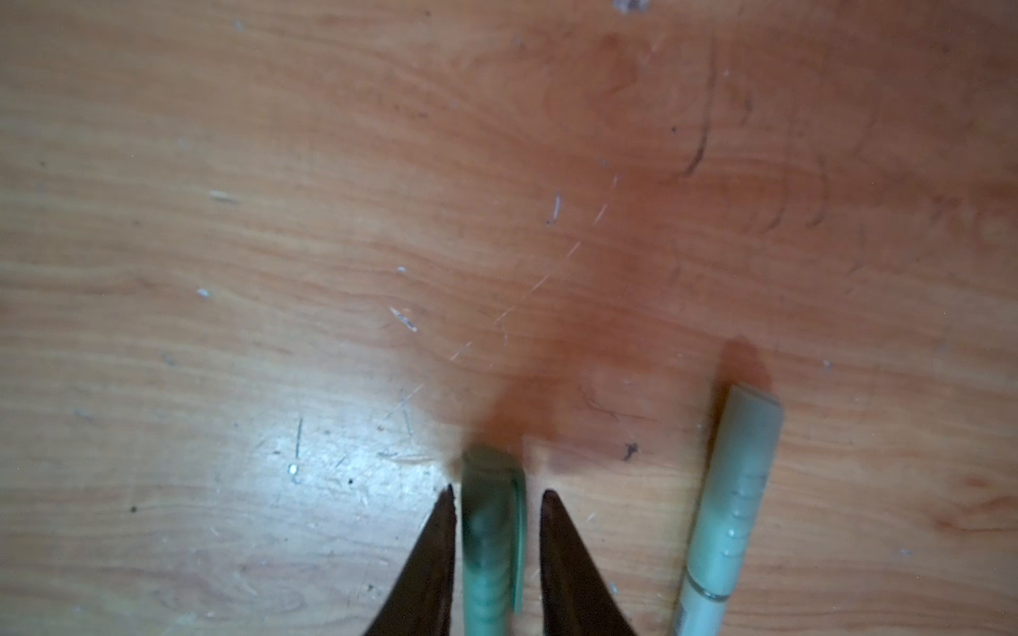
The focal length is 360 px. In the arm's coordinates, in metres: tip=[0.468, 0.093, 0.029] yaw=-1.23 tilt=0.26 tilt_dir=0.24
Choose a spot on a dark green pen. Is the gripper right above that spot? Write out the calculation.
Dark green pen: pixel (490, 551)
Going straight down, the gripper lands at: (500, 513)
Error right in the image ≈ -0.003 m
Error up in the image ≈ -0.008 m
Image right, in the arm's axes = (cos(yaw), sin(yaw)) = (cos(-1.23), sin(-1.23)) = (0.334, -0.942)
Image up, in the arm's axes = (-sin(yaw), cos(yaw)) = (0.942, 0.334)
Move = error right · image right + error up · image up = -0.003 · (0.334, -0.942) + (-0.008) · (0.942, 0.334) = (-0.009, 0.000) m
Target = tip + move = (0.468, 0.093) + (-0.009, 0.000) = (0.459, 0.093) m
Distance to move = √((-0.009)² + 0.000²) = 0.009 m
Lined up (within 0.02 m)? 0.009 < 0.02, so yes
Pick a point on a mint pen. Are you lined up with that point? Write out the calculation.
Mint pen: pixel (728, 506)
Going straight down, the gripper lands at: (500, 513)
Error right in the image ≈ 0.062 m
Error up in the image ≈ 0.001 m
Image right, in the arm's axes = (cos(yaw), sin(yaw)) = (cos(-1.23), sin(-1.23)) = (0.334, -0.942)
Image up, in the arm's axes = (-sin(yaw), cos(yaw)) = (0.942, 0.334)
Move = error right · image right + error up · image up = 0.062 · (0.334, -0.942) + 0.001 · (0.942, 0.334) = (0.022, -0.058) m
Target = tip + move = (0.468, 0.093) + (0.022, -0.058) = (0.490, 0.035) m
Distance to move = √(0.022² + (-0.058)²) = 0.062 m
Lined up (within 0.02 m)? 0.062 ≥ 0.02, so no
